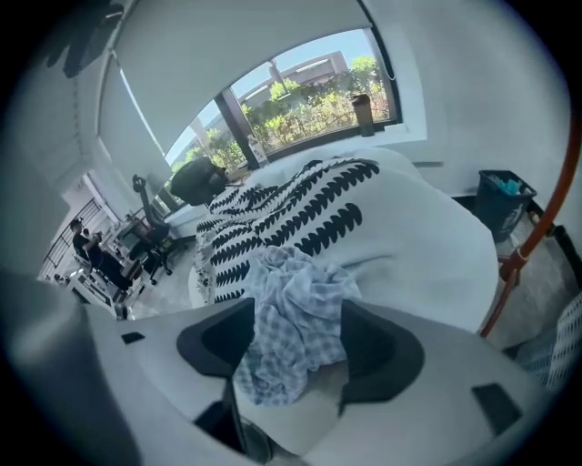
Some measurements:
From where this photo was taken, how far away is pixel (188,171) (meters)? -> 0.730 meters
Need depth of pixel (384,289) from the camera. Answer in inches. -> 6.8 inches
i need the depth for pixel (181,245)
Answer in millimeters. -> 1456 millimeters
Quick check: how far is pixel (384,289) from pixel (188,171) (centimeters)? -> 110.3 centimeters
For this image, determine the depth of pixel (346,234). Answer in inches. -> 8.5 inches
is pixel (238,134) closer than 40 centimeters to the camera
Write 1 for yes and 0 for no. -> 0
